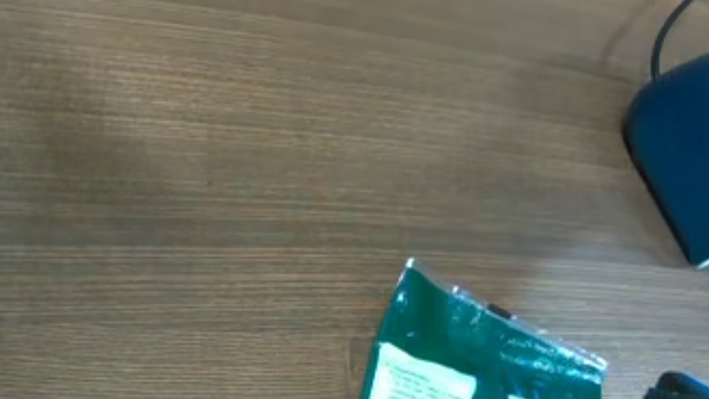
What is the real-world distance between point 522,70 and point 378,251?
0.574 ft

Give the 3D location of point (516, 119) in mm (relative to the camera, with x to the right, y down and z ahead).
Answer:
(100, -51, 453)

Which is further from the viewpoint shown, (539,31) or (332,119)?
(539,31)

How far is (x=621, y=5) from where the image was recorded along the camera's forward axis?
0.537 metres

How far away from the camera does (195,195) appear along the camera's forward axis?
34.6cm

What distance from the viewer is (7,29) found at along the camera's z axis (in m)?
0.334

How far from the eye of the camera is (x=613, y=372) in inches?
16.33

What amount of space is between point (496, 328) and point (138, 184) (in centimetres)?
20.3

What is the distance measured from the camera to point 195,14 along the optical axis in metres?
0.382

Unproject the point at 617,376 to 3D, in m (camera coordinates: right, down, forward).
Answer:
(0.146, 0.099, 0.415)

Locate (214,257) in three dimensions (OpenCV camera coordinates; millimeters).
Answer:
(-69, 28, 340)

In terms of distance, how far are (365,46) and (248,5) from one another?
75 millimetres

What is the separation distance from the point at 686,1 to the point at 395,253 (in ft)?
1.144

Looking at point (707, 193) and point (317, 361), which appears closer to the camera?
point (317, 361)

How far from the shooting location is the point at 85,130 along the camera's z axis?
1.092 feet

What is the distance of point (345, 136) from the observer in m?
0.395

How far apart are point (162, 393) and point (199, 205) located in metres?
0.091

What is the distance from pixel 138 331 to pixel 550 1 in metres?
0.365

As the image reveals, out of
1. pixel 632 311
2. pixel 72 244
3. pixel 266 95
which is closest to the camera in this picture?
pixel 72 244

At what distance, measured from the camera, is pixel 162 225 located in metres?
0.333

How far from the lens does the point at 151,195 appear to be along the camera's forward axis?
33.6 centimetres

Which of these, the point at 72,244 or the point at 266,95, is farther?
the point at 266,95

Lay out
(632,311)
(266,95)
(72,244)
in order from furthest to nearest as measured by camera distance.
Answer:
1. (632,311)
2. (266,95)
3. (72,244)
